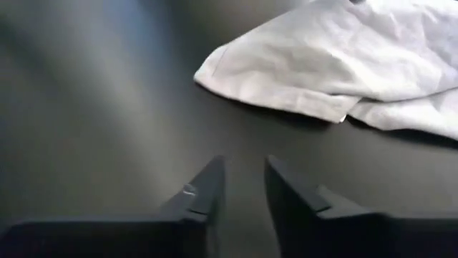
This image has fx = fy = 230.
Would a 80mm advance of the TCP along its approach vector fall short of the white towel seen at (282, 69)?

yes

Camera frame question: should the TCP go up or down to point at the white towel?

up

left or right of the gripper, the white towel?

right

